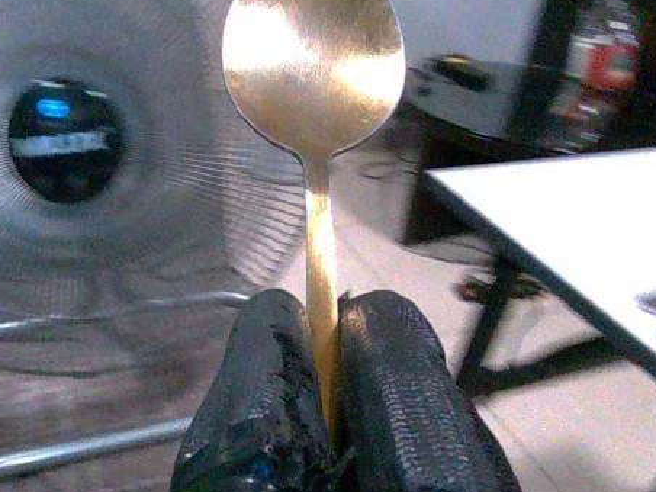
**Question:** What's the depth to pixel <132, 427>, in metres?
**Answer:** Around 0.568 m.

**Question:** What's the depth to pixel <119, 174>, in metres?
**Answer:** Around 0.479 m.

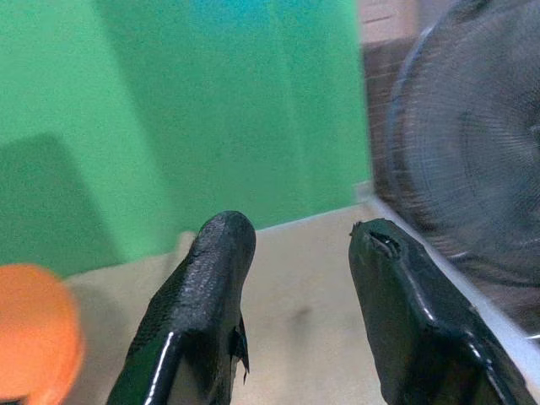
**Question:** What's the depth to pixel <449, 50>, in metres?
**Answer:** Around 0.477 m.

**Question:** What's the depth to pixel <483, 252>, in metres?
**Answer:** Around 0.577 m.

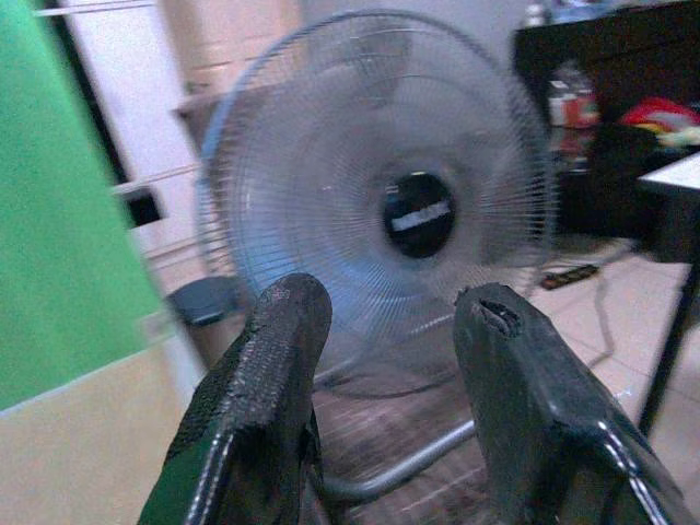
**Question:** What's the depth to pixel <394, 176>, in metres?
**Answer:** Around 0.476 m.

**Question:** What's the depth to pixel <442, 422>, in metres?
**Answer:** Around 0.614 m.

